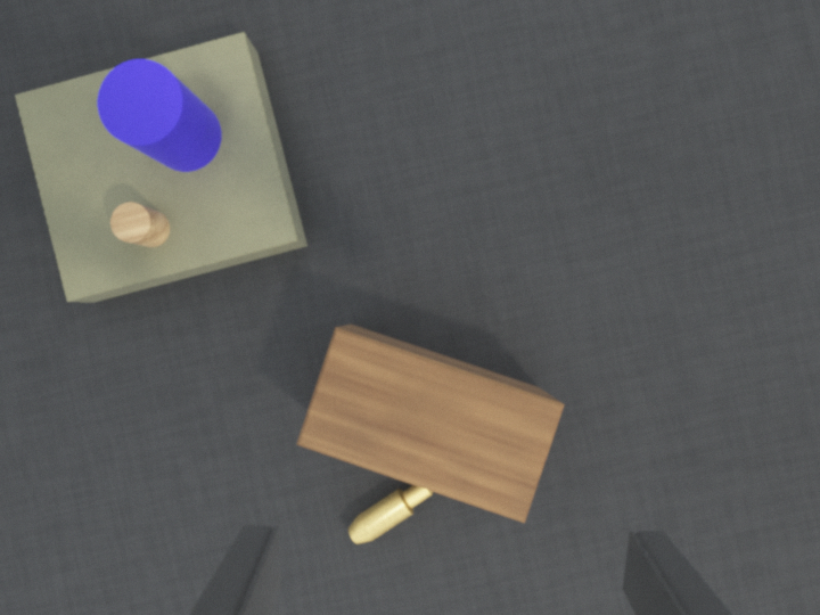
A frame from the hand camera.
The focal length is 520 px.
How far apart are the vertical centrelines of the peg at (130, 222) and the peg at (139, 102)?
5 cm

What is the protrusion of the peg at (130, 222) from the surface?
2 cm

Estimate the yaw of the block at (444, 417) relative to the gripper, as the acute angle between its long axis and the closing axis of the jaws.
18°

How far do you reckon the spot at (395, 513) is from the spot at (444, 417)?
7 cm

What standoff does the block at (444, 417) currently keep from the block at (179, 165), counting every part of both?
5 cm

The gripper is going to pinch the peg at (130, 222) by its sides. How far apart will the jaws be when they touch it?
2 cm

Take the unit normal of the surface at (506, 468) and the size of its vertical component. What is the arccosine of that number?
0°

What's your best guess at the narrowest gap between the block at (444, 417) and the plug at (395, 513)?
1 cm

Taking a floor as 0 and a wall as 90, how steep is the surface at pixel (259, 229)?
0°

